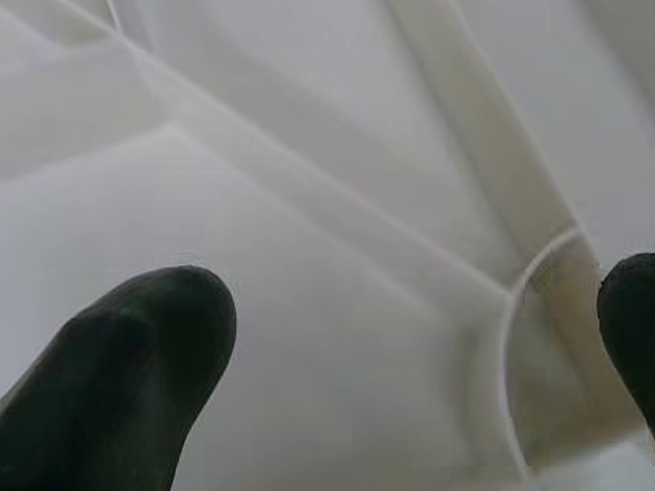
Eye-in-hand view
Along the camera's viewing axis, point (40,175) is 14.6 centimeters out.
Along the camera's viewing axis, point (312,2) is 16.8 centimeters out.
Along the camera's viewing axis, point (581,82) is 15.3 centimeters out.
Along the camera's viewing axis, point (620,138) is 14.6 centimeters out.
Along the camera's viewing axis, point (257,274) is 13.8 centimeters out.
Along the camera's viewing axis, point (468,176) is 14.5 centimeters out.
